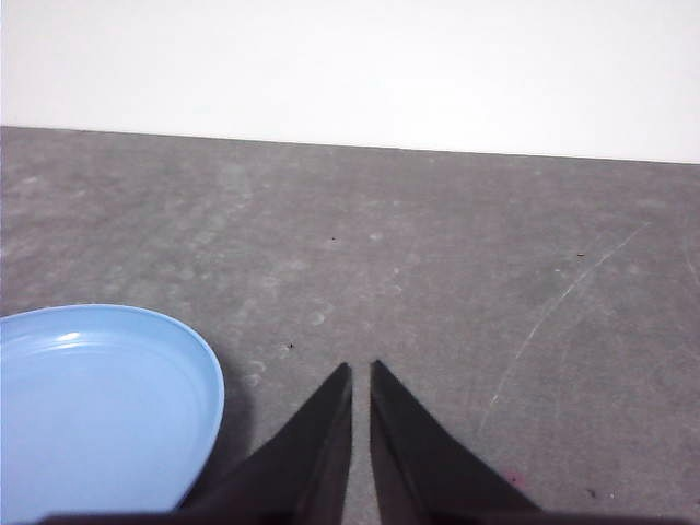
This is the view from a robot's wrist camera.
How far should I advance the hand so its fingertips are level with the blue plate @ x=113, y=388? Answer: 14.1 cm.
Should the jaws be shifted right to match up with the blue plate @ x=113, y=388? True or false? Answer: False.
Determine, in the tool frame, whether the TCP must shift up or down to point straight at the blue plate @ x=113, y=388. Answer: Down.
